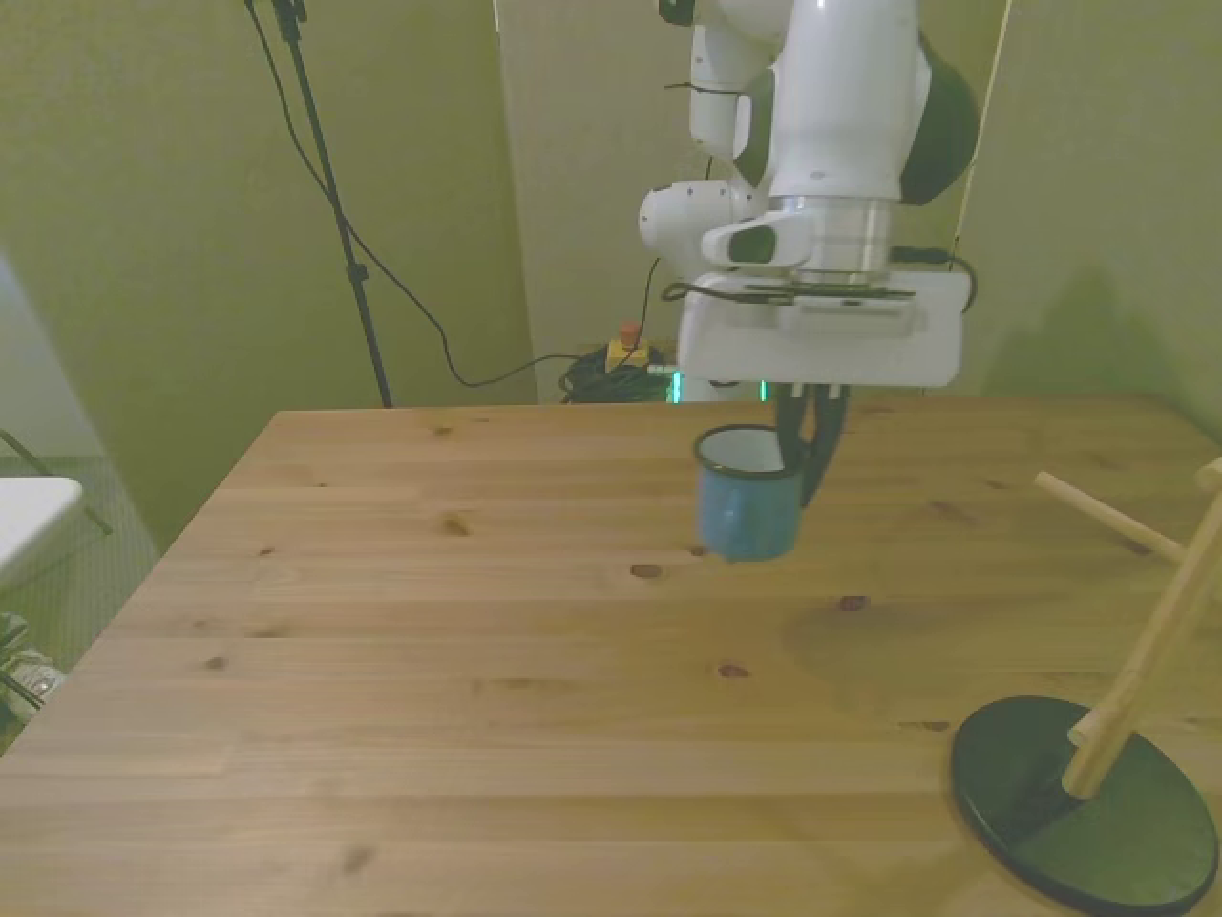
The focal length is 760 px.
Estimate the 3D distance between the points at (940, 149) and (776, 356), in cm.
19.7
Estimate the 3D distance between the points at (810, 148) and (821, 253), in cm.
6.6
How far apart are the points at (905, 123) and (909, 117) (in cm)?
0.6
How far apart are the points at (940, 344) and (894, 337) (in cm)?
3.3
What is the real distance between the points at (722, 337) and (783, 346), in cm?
4.4
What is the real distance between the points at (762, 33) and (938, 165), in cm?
24.5
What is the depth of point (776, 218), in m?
0.512
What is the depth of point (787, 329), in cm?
53.0
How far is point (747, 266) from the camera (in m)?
0.503
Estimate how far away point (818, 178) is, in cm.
48.5
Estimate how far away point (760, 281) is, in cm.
51.0
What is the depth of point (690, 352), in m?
0.532
